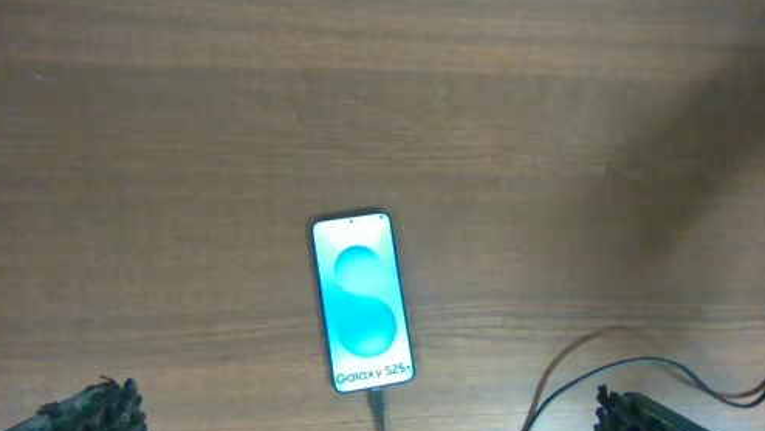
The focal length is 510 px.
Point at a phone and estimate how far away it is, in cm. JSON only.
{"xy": [367, 334], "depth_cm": 46.0}
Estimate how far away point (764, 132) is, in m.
0.55
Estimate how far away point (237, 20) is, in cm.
48.8
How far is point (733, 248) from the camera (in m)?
0.53
